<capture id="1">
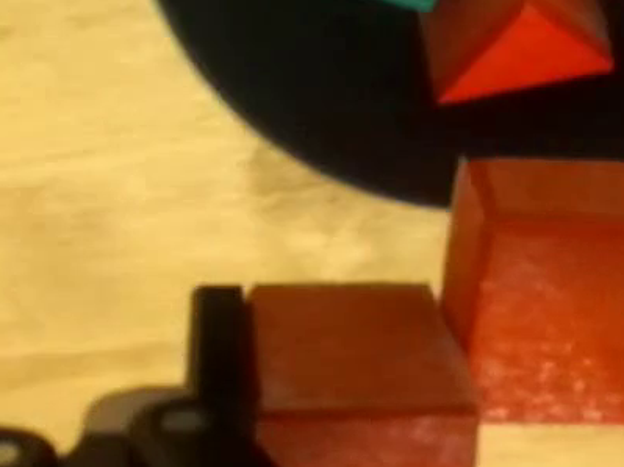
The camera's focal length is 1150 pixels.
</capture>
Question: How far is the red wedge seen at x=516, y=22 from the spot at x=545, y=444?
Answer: The direct distance between the red wedge seen at x=516, y=22 and the spot at x=545, y=444 works out to 22 centimeters.

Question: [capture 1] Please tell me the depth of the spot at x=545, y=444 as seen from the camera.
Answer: The camera is separated from the spot at x=545, y=444 by 45 centimeters.

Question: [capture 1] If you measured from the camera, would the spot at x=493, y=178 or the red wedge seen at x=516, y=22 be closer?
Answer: Between the spot at x=493, y=178 and the red wedge seen at x=516, y=22, the one that comes first in depth is the spot at x=493, y=178.

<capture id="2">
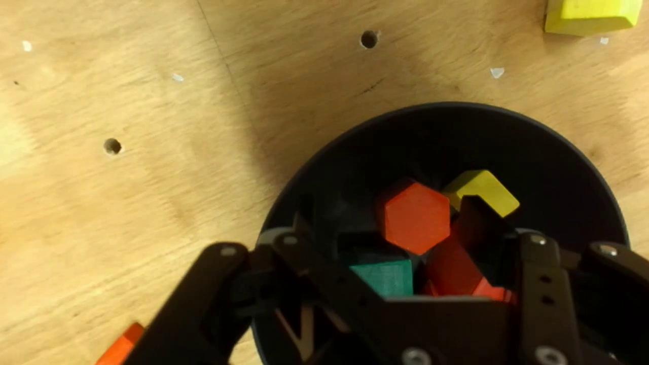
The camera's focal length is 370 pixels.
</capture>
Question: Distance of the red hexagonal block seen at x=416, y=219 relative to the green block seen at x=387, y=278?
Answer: The real-world distance between the green block seen at x=387, y=278 and the red hexagonal block seen at x=416, y=219 is approximately 4 centimeters.

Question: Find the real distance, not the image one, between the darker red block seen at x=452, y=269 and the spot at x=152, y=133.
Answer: The Euclidean distance from the darker red block seen at x=452, y=269 to the spot at x=152, y=133 measures 19 centimeters.

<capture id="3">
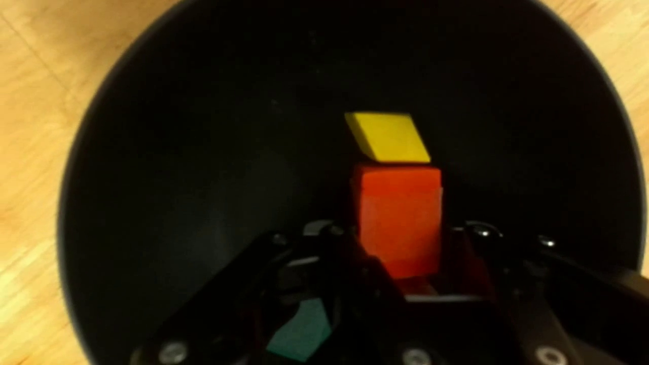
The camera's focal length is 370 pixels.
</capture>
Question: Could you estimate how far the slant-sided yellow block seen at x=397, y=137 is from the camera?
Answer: The slant-sided yellow block seen at x=397, y=137 sits 15 centimeters from the camera.

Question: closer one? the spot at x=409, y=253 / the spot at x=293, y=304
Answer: Of the spot at x=409, y=253 and the spot at x=293, y=304, nearest the camera position is the spot at x=293, y=304.

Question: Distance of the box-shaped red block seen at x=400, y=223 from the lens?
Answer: The range from the camera to the box-shaped red block seen at x=400, y=223 is 14 centimeters.

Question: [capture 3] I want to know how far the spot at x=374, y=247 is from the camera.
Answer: The z-distance from the camera to the spot at x=374, y=247 is 14 centimeters.

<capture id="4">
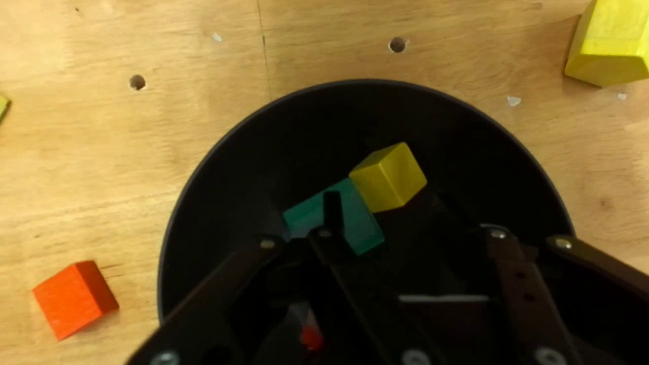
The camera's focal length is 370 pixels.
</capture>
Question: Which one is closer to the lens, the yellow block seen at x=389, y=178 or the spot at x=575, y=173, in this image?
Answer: From the camera's viewpoint, the closer of the yellow block seen at x=389, y=178 and the spot at x=575, y=173 is the yellow block seen at x=389, y=178.

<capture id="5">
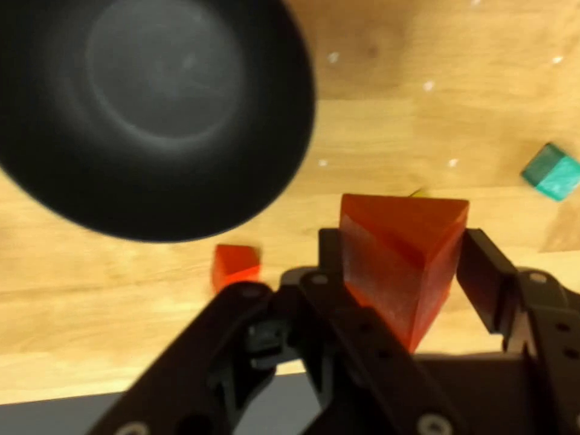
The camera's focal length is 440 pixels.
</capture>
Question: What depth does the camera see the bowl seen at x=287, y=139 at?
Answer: Looking through the camera, the bowl seen at x=287, y=139 is about 27 centimeters away.

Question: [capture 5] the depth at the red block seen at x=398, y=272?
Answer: The estimated depth of the red block seen at x=398, y=272 from the camera is 14 centimeters.

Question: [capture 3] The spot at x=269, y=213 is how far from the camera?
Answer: The spot at x=269, y=213 sits 17 centimeters from the camera.

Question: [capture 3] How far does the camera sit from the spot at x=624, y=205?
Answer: The camera's distance to the spot at x=624, y=205 comes out to 12 centimeters.

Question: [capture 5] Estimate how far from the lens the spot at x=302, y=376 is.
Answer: The spot at x=302, y=376 has a depth from the camera of 49 centimeters.

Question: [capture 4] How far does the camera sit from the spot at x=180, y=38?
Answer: The spot at x=180, y=38 sits 23 centimeters from the camera.

